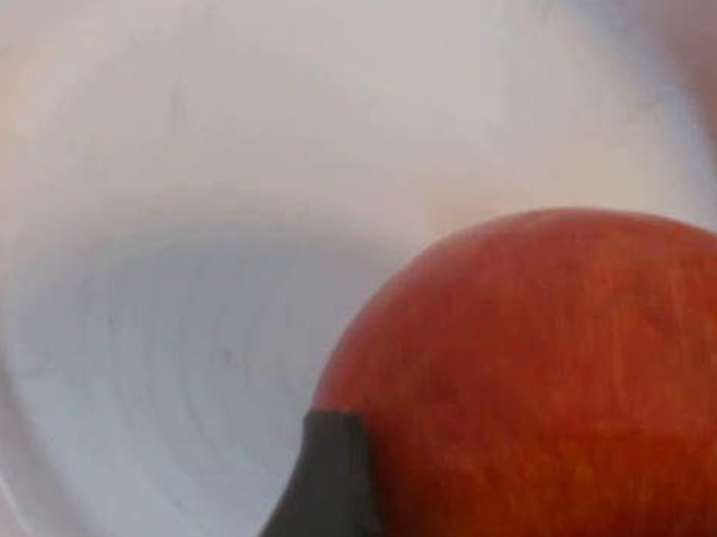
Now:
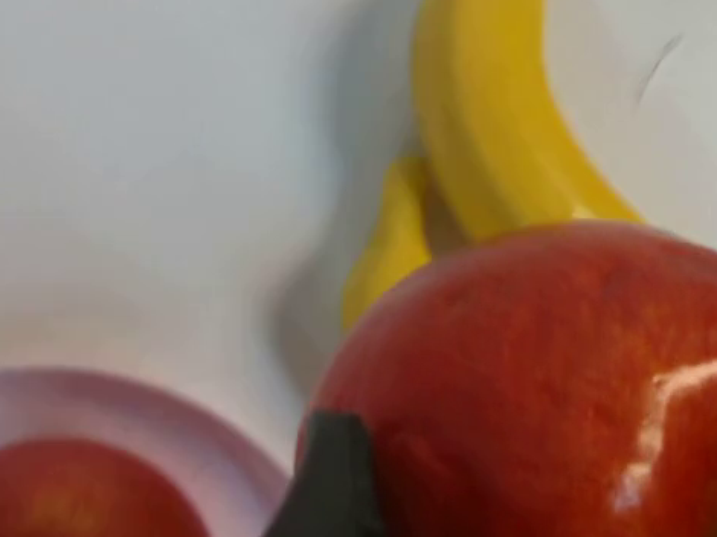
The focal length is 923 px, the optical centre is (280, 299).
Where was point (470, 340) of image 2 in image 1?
moved
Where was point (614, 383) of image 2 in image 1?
moved
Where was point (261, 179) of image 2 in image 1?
out of view
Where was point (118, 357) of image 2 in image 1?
out of view
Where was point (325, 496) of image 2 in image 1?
on the gripper
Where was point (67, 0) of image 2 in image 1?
out of view
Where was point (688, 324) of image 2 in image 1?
moved
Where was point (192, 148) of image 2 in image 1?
out of view
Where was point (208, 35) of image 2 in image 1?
out of view
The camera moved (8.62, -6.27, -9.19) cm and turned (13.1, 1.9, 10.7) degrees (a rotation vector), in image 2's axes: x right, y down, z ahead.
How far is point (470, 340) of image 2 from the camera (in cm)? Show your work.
In image 1: it moved, so can't triangulate
Estimated depth ≈ 10.0 cm
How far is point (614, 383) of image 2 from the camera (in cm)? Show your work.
In image 1: it moved, so can't triangulate
Estimated depth ≈ 9.2 cm
